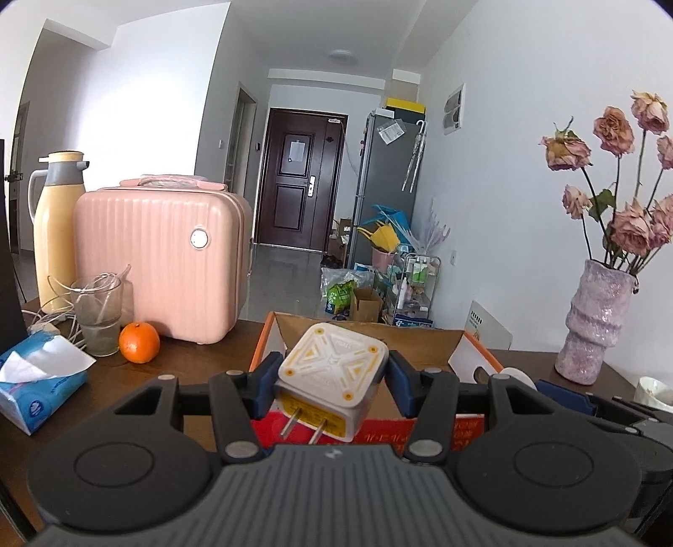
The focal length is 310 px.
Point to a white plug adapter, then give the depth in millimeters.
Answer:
(332, 375), 123 millimeters

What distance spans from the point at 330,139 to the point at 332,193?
827mm

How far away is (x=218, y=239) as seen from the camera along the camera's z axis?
0.410m

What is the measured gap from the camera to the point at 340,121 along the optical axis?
4.266 metres

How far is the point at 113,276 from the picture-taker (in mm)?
399

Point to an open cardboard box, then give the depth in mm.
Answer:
(421, 341), 506 mm

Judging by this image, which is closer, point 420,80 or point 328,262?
point 420,80

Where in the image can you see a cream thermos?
(55, 236)

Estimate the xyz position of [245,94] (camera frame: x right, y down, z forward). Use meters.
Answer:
(-1.065, -2.204, 3.156)

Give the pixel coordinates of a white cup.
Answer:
[656,391]

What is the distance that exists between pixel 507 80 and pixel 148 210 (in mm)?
1682

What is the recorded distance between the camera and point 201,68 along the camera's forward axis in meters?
2.106

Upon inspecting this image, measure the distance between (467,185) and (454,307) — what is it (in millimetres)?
734

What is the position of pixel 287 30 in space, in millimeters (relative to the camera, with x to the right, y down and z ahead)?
(-508, -2682, 2563)

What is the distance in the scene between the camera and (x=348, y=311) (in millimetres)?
2574

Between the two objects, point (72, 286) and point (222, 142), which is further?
point (222, 142)

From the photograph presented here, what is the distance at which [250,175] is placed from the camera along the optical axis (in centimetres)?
400.1

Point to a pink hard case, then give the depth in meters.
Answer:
(160, 261), 0.412 meters

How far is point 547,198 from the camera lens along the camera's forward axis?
0.952m

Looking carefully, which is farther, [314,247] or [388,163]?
[314,247]

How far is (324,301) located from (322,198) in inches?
93.01

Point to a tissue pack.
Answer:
[38,379]

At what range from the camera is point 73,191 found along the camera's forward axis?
41.6cm
